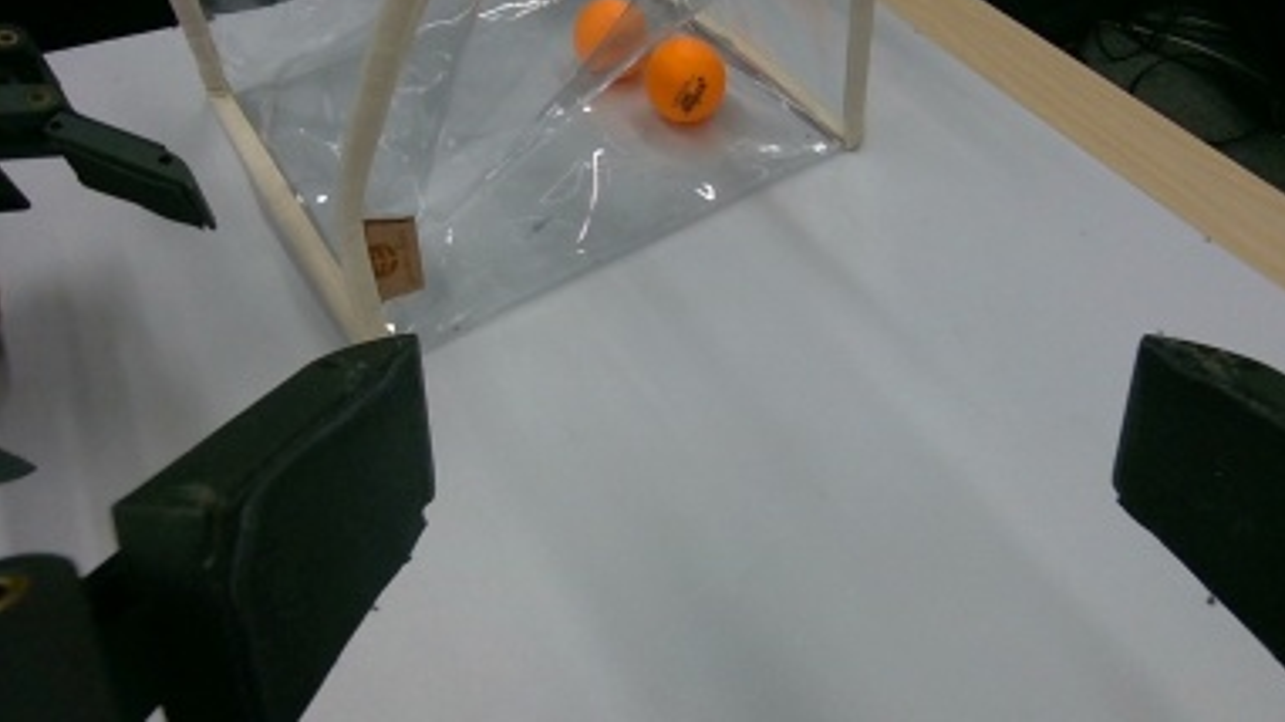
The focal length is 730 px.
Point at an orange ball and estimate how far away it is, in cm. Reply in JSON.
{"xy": [682, 72], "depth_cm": 35.1}
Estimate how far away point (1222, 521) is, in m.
0.08
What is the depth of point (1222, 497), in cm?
7.7
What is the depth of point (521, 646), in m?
0.22
